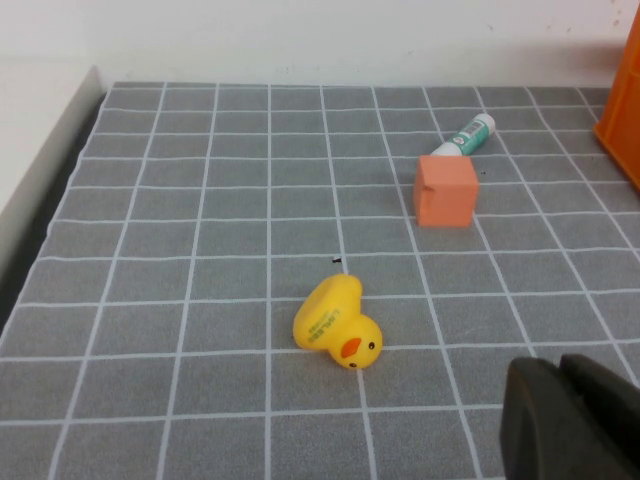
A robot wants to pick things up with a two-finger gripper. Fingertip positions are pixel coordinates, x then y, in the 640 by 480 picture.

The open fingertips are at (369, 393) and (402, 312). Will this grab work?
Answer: No

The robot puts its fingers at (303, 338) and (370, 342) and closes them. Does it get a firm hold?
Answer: No

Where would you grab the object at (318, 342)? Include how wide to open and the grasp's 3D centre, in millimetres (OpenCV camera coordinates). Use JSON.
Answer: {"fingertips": [[316, 372], [362, 298]], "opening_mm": 62, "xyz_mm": [14, 47, 336]}

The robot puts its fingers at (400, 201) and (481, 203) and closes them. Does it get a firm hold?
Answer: Yes

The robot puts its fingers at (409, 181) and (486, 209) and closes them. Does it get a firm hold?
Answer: Yes

